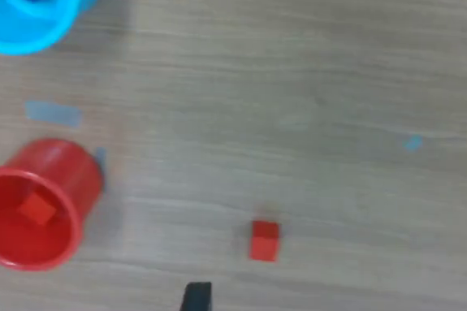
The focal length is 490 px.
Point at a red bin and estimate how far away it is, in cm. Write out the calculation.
Position in the image: (56, 167)
Endpoints: (47, 139), (47, 269)
Size in the image = 269 − 139 = 130 px
Actual size ≈ 10.6 cm
Distance = focal length × actual size ÷ size in the image = 490 × 10.6 ÷ 130 = 40.0 cm
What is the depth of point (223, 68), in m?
0.403
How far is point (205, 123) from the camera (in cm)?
42.3
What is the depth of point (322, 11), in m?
0.380
